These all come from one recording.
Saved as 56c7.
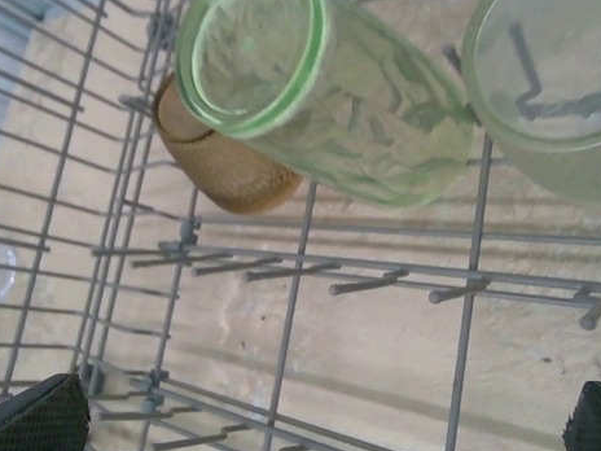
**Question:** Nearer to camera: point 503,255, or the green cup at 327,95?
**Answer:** The green cup at 327,95

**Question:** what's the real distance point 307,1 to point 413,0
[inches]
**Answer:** Roughly 9.2 inches

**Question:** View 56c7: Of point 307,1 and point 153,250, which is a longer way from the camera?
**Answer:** Point 153,250

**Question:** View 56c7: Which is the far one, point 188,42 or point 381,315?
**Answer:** Point 381,315

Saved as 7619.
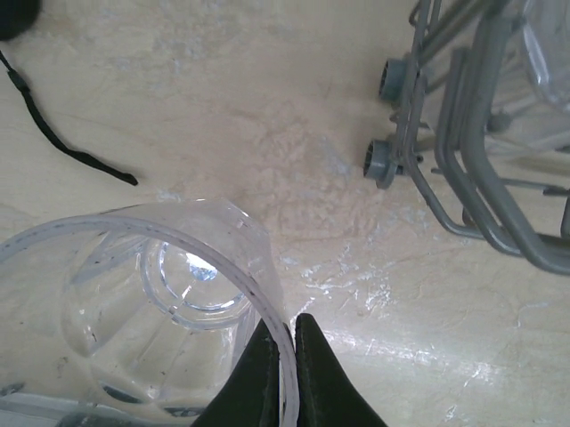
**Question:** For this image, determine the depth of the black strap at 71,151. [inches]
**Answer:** Roughly 10.0 inches

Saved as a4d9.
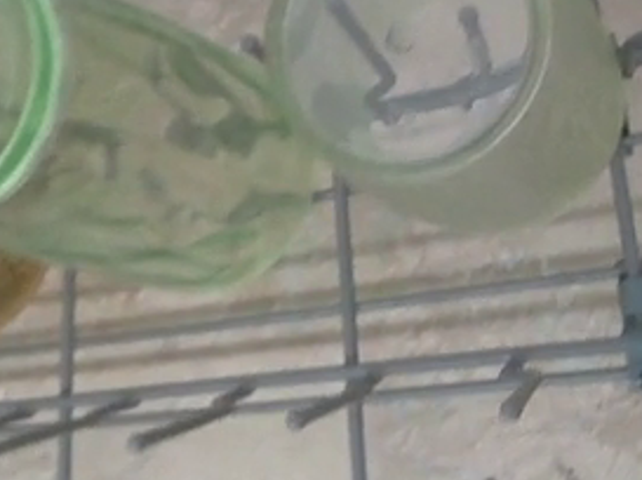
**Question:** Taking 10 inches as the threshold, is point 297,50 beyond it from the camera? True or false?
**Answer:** False

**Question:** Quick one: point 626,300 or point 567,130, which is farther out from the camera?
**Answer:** Point 626,300

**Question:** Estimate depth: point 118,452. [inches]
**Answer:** Roughly 14.1 inches

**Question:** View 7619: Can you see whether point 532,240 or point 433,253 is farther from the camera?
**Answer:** Point 433,253

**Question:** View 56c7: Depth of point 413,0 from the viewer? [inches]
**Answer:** Roughly 14.2 inches

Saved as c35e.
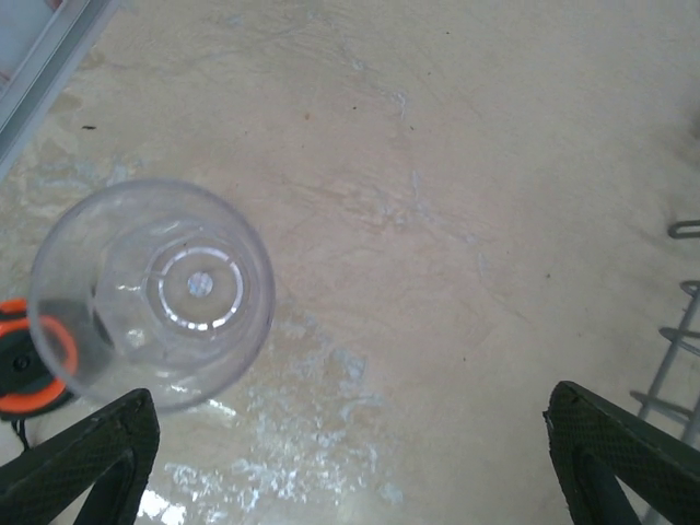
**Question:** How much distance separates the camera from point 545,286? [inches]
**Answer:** Roughly 10.6 inches

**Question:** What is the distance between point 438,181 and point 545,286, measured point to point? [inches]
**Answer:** Roughly 3.7 inches

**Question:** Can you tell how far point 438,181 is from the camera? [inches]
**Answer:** Roughly 10.3 inches

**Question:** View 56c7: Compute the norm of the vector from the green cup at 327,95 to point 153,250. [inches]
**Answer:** Roughly 9.7 inches

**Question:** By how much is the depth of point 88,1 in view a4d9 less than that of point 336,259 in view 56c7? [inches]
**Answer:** 4.0 inches

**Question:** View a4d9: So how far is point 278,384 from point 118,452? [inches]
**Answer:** Roughly 3.5 inches

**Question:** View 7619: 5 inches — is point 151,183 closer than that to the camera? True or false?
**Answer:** False

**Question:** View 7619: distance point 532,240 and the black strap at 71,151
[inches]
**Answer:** Roughly 11.0 inches

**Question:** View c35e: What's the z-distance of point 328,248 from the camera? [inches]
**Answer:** Roughly 9.9 inches

